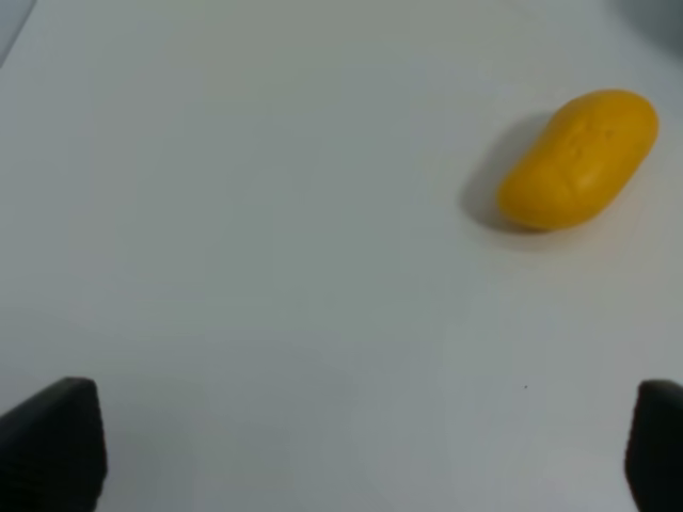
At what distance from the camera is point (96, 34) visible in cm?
50.3

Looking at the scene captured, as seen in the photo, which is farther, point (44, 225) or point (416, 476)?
point (44, 225)

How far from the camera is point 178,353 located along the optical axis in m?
0.38

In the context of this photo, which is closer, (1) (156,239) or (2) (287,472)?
(2) (287,472)

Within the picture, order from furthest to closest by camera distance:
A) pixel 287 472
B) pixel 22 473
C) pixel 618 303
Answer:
pixel 618 303 > pixel 287 472 > pixel 22 473

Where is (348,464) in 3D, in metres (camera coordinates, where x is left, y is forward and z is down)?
(-0.001, 0.353, 0.111)

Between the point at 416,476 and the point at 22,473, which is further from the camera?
the point at 416,476

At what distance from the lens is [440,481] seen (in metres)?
0.35

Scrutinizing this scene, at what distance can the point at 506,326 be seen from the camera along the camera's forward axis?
15.65 inches

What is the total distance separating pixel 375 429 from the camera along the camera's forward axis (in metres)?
0.36

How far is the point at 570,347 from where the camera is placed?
392mm

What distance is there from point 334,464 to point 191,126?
256mm

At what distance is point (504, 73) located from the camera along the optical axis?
0.48 m

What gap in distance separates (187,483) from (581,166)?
28.4 cm

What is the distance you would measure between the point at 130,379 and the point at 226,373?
54 millimetres

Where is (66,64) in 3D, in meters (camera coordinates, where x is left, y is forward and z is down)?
(0.210, 0.489, -0.146)

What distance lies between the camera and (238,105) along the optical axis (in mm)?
472

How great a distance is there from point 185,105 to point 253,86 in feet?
0.17

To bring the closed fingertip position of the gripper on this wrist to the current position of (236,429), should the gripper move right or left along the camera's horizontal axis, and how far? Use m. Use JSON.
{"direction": "left", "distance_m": 0.065}

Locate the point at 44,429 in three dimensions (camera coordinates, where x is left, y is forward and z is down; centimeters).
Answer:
(4.6, 10.0, 2.6)

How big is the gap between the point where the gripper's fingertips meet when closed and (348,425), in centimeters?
24.8

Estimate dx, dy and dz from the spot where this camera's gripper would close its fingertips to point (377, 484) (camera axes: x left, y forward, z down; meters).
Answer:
(-0.013, 0.224, 0.090)

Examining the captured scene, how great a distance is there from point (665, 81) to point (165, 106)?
0.36 metres

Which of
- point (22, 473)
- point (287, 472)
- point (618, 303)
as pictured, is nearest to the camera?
point (22, 473)

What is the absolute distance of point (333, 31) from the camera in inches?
19.71

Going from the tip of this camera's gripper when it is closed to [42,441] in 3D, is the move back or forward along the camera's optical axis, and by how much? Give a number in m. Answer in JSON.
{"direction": "back", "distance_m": 0.025}

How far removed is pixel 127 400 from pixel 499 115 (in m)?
0.31
